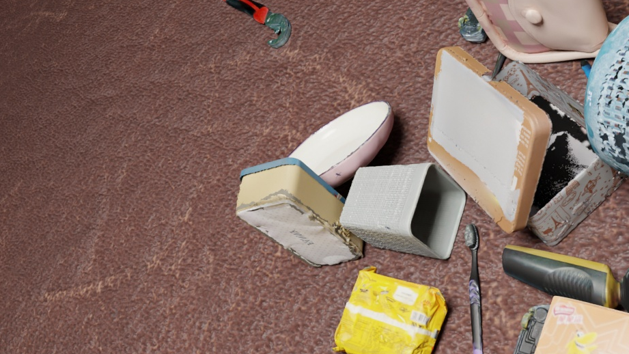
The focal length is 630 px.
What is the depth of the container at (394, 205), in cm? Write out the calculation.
Opposite edges: (342, 210), (464, 210)
Actual size ≈ 14.4 cm
Size in the image = 464 - 342 = 122 px
Depth = focal length * actual size / size in the image = 630 * 14.4 / 122 = 74.4 cm
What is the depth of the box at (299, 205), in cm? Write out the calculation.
Opposite edges: (241, 171), (363, 254)
Actual size ≈ 17.7 cm
Size in the image = sqrt((363 - 241)^2 + (254 - 171)^2) = 148 px
Depth = focal length * actual size / size in the image = 630 * 17.7 / 148 = 75.3 cm
